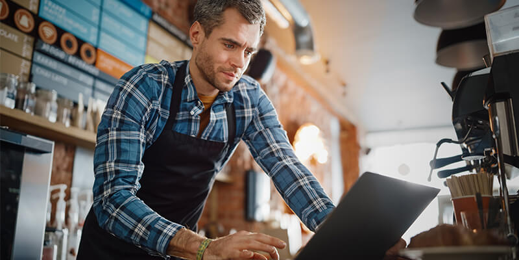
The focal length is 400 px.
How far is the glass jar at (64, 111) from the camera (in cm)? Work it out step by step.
Opposite edges: (66, 98), (65, 126)
Physical size ≈ 13.5 cm
Size in pixels = sqrt((66 - 65)^2 + (126 - 98)^2) = 28 px
Distance from the camera = focal length * physical size / size in pixels = 400 * 13.5 / 28 = 192.9 cm
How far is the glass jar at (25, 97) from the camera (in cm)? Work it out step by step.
Opposite edges: (27, 81), (25, 111)
Physical size ≈ 13.3 cm
Size in pixels = sqrt((27 - 25)^2 + (111 - 81)^2) = 30 px
Distance from the camera = focal length * physical size / size in pixels = 400 * 13.3 / 30 = 177.3 cm
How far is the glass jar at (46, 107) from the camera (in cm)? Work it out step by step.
Opposite edges: (49, 89), (49, 121)
Physical size ≈ 14.3 cm
Size in pixels = 121 - 89 = 32 px
Distance from the camera = focal length * physical size / size in pixels = 400 * 14.3 / 32 = 178.8 cm
